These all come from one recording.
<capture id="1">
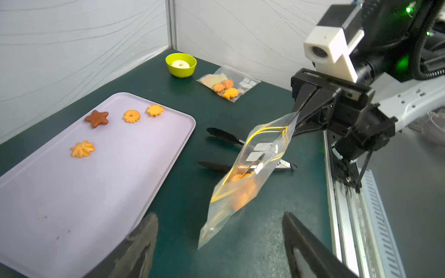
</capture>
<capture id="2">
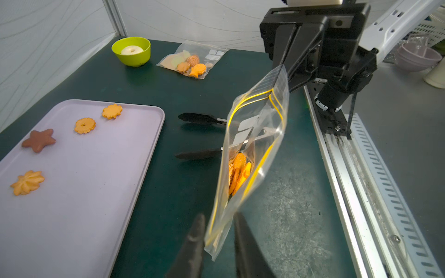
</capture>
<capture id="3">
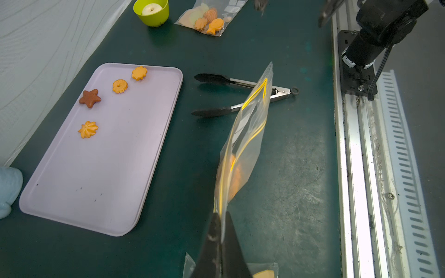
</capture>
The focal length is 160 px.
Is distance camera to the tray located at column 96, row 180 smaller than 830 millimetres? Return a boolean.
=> True
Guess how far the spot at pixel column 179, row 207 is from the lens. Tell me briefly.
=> Roughly 298 millimetres.
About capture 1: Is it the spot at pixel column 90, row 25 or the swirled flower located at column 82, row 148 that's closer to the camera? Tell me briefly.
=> That's the swirled flower located at column 82, row 148.
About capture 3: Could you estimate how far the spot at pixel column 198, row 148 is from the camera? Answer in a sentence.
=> The camera is 341 millimetres from the spot at pixel column 198, row 148.
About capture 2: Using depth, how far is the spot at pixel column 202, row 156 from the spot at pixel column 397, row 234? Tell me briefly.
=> approx 359 millimetres
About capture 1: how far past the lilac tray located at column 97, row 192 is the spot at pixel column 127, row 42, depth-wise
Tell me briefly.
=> Close to 252 millimetres.
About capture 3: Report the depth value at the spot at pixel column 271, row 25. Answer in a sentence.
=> The camera is 475 millimetres from the spot at pixel column 271, row 25.
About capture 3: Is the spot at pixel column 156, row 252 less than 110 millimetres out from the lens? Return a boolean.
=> False
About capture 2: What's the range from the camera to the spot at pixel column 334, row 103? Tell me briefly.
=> About 394 millimetres.
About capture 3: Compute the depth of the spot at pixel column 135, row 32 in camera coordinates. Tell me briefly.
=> About 523 millimetres from the camera.
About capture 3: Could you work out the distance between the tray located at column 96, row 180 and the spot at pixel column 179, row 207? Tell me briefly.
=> About 193 millimetres apart.
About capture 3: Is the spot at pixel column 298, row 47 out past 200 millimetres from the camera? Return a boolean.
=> True
